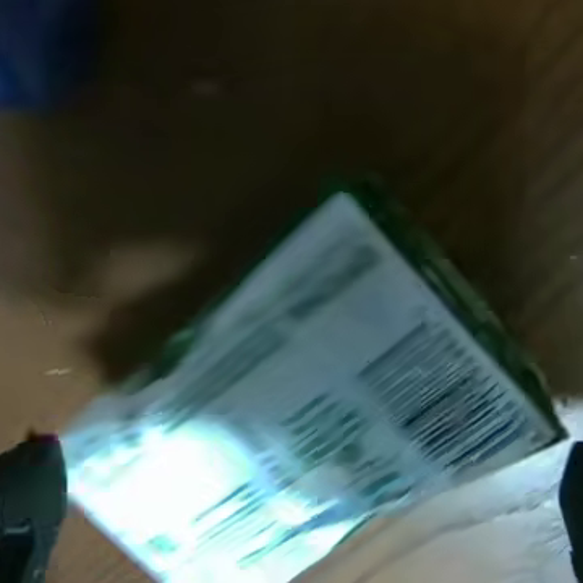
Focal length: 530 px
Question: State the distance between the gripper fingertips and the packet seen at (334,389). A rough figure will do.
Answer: ~0.02 meters

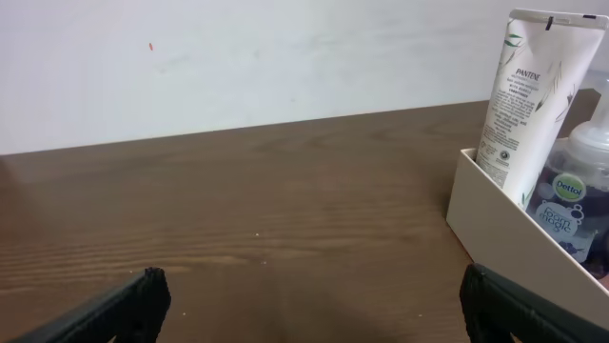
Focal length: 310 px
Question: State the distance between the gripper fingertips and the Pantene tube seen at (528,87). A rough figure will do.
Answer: ~0.22 meters

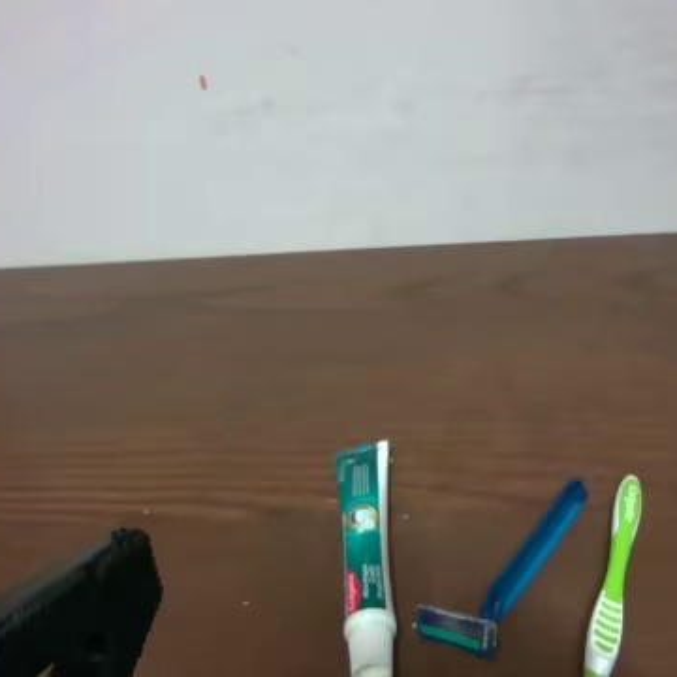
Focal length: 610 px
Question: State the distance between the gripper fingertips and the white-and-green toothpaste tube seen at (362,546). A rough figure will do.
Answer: ~0.20 meters

